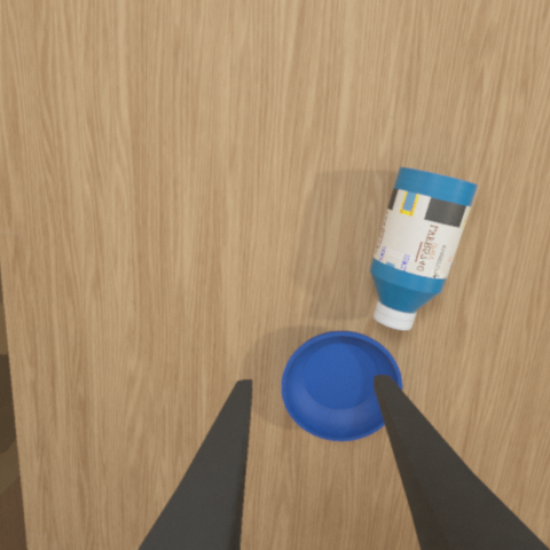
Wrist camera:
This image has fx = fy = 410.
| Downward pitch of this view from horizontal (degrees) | 75 degrees |
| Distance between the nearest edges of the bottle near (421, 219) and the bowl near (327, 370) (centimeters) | 1.8 cm |
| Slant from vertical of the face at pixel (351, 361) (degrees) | 90 degrees |
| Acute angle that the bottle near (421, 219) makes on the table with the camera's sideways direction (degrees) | 77 degrees |
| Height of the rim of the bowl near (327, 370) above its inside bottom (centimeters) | 1.9 cm |
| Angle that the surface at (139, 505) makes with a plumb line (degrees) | 90 degrees |
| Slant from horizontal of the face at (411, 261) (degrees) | 15 degrees |
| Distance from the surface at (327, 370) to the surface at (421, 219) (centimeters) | 15.3 cm |
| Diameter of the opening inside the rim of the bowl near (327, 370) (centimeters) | 9.2 cm |
